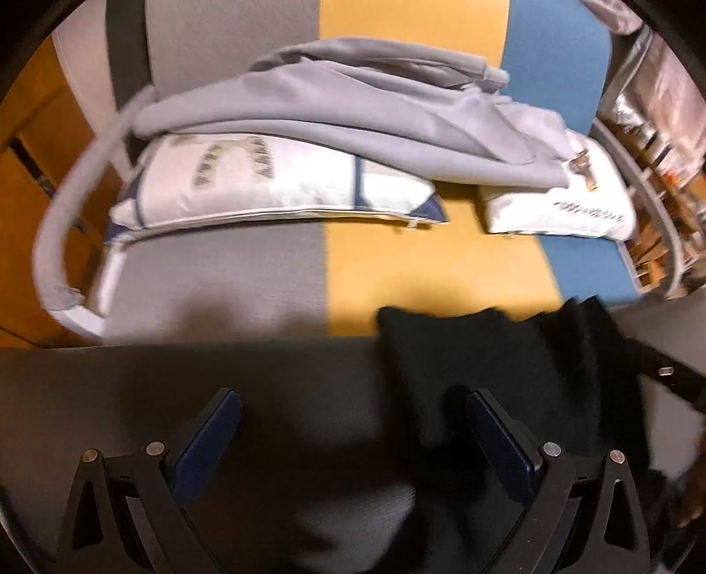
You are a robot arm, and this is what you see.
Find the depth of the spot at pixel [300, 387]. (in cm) About 11.7cm.
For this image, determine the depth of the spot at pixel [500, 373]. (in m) About 0.122m.
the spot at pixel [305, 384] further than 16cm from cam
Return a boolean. False
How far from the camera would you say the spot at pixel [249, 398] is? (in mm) About 113mm.
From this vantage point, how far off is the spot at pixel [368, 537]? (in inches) About 3.6in.
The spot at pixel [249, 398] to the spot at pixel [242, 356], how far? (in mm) About 20mm.
